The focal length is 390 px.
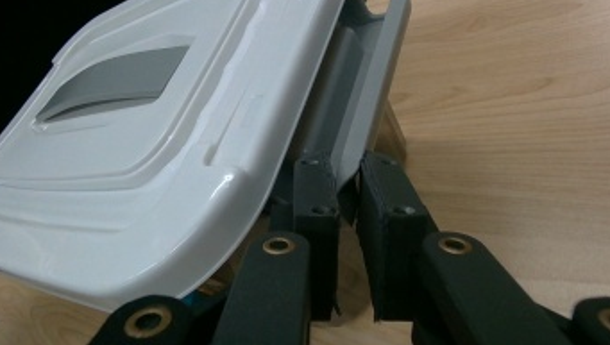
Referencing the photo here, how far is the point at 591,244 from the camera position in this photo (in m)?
0.16

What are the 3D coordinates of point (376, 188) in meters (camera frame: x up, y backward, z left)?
(-0.004, -0.086, -0.016)

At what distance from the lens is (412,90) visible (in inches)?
10.24

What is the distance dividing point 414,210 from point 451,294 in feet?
0.06

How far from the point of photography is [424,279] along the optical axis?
0.07m

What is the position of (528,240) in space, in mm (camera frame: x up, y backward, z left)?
(-31, -174, -101)

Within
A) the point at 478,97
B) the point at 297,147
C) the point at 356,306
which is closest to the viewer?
the point at 297,147

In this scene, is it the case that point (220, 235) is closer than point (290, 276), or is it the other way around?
point (290, 276)

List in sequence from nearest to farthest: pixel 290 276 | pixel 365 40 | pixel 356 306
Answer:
1. pixel 290 276
2. pixel 365 40
3. pixel 356 306

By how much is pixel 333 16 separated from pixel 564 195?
133 mm

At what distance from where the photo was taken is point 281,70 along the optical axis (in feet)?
0.37

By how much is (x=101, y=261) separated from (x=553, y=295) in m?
0.17

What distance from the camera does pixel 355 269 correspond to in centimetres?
21.0

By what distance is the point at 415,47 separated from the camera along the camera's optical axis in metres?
0.28

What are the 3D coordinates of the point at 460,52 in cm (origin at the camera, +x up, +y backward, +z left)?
(8.0, -25.4, -10.4)

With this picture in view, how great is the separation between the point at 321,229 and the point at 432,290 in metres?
0.02

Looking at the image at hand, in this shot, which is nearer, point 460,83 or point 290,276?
point 290,276

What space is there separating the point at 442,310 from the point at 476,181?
0.16 metres

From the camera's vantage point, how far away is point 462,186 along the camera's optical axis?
20.4 centimetres

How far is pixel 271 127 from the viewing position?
0.10 m

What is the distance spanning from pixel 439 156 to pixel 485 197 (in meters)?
0.04

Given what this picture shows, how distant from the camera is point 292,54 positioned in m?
0.12

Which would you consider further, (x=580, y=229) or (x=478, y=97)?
(x=478, y=97)
